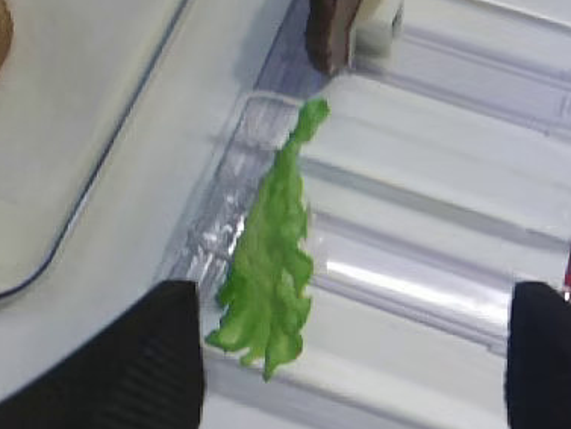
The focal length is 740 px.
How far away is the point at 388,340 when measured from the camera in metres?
0.34

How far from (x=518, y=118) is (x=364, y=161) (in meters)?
0.08

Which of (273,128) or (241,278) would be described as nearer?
(241,278)

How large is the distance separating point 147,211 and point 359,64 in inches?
5.12

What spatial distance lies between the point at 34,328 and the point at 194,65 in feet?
0.48

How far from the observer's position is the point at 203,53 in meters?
0.39

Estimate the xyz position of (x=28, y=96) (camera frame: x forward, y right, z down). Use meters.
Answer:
(0.383, -0.128, -0.060)

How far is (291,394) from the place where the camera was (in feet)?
1.09

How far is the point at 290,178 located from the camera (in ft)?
0.82

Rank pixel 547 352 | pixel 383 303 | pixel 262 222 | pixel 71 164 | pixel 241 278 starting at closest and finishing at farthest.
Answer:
pixel 547 352, pixel 262 222, pixel 241 278, pixel 383 303, pixel 71 164

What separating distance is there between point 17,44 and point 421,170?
217 mm

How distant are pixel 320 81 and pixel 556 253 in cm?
14.6

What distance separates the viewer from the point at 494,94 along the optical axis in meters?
0.37

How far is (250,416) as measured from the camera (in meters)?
0.33

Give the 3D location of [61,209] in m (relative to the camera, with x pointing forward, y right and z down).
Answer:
(0.363, -0.105, -0.003)

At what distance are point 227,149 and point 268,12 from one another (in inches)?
3.21

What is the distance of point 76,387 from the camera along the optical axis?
88mm

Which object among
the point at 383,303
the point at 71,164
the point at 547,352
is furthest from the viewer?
the point at 71,164

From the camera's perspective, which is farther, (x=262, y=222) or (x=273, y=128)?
(x=273, y=128)

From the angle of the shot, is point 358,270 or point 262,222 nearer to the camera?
point 262,222

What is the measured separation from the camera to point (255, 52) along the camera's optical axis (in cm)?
38.7

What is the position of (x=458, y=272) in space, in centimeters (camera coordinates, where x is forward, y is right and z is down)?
(34.4, 8.1, 2.7)

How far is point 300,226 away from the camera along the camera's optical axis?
9.78 inches
